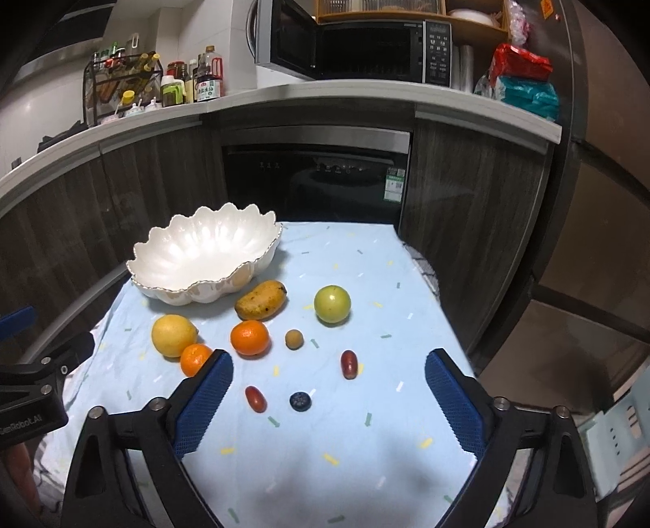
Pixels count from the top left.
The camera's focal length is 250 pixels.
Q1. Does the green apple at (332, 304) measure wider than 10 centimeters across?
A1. Nope.

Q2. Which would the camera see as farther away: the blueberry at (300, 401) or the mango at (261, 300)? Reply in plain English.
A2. Measured from the camera, the farther of the blueberry at (300, 401) and the mango at (261, 300) is the mango.

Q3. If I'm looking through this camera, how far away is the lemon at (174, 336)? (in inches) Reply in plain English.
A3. The camera sees the lemon at (174, 336) at a depth of 9.9 inches.

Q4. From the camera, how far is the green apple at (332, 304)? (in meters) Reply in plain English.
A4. The green apple at (332, 304) lies at roughly 0.307 meters from the camera.

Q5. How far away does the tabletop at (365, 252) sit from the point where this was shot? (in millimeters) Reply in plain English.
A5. The z-distance from the camera to the tabletop at (365, 252) is 465 millimeters.

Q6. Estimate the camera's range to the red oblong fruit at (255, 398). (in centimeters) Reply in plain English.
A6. The distance between the lens and the red oblong fruit at (255, 398) is 22.6 centimeters.

